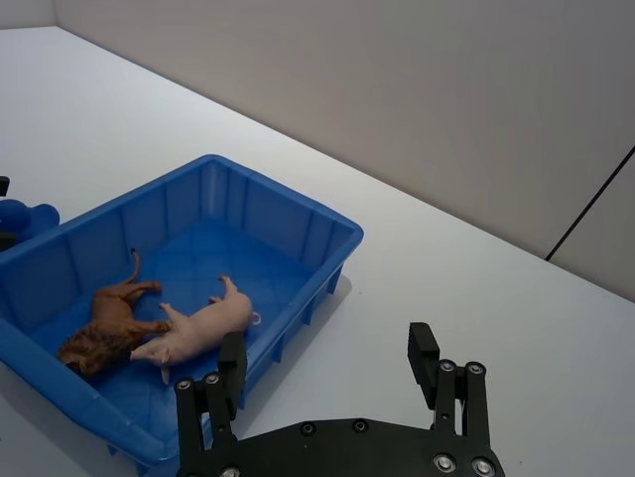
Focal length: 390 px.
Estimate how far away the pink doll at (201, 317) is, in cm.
28.2
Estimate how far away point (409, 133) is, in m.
0.520
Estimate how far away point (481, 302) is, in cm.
41.7
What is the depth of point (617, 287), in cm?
48.0
